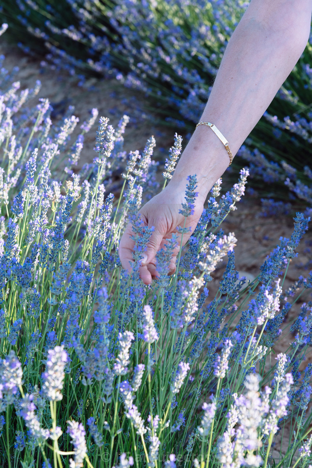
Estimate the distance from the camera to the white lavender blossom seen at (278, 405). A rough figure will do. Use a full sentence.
The depth of the white lavender blossom seen at (278, 405) is 59 cm.

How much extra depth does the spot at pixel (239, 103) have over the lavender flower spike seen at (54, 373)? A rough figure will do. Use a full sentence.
The distance from the camera to the spot at pixel (239, 103) exceeds that to the lavender flower spike seen at (54, 373) by 28 cm.

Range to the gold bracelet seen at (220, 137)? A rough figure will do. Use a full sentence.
From where the picture was taken, the gold bracelet seen at (220, 137) is about 84 cm away.

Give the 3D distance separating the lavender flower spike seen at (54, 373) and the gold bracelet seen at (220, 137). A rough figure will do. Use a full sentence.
Going straight from the lavender flower spike seen at (54, 373) to the gold bracelet seen at (220, 137) covers 42 cm.

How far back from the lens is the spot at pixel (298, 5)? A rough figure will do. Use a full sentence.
Looking through the camera, the spot at pixel (298, 5) is about 83 cm away.

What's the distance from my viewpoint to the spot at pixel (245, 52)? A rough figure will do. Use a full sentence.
The depth of the spot at pixel (245, 52) is 84 cm.

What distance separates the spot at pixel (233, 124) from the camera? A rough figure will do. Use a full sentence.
Along the camera's viewing axis, the spot at pixel (233, 124) is 84 cm out.

